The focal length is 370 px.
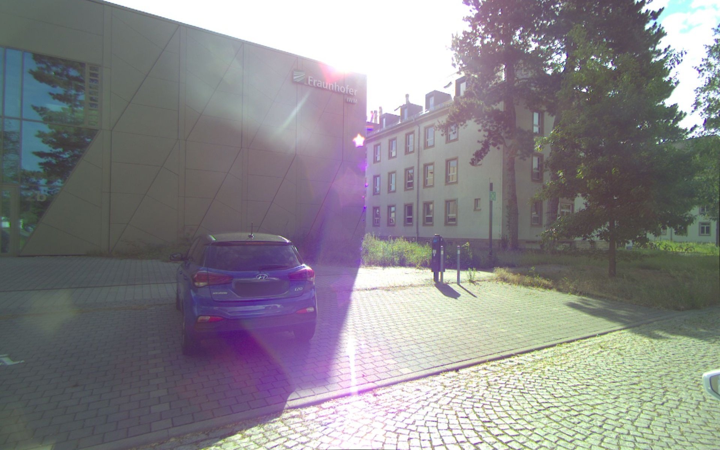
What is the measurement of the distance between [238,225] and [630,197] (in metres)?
15.8

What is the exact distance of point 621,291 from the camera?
949 centimetres

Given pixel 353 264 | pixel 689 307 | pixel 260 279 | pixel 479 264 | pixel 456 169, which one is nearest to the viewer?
pixel 260 279

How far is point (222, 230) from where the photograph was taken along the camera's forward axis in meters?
17.3

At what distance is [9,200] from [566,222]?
19.2 m

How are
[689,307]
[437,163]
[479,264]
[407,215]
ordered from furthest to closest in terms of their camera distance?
[407,215] → [437,163] → [479,264] → [689,307]

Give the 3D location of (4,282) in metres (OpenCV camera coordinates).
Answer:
(-8.22, 1.20, 8.47)

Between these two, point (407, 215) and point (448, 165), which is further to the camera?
point (407, 215)

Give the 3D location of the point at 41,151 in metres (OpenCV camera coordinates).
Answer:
(-29.01, -6.62, 33.36)

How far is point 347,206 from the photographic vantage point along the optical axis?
20761 mm

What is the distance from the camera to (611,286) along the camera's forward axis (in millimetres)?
9783

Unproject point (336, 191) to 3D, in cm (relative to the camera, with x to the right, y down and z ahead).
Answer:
(-145, -190, 2032)

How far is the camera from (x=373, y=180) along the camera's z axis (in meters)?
42.5

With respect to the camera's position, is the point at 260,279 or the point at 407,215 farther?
the point at 407,215

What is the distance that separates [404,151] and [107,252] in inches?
1109

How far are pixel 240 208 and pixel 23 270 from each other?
8668mm

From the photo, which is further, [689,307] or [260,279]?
[689,307]

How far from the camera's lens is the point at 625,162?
468 inches

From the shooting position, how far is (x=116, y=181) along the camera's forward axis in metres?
15.2

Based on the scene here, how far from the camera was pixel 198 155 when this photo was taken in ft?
55.0

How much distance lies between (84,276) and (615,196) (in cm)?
1484

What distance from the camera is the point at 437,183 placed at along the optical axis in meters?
33.3

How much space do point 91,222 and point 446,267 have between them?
1411 cm
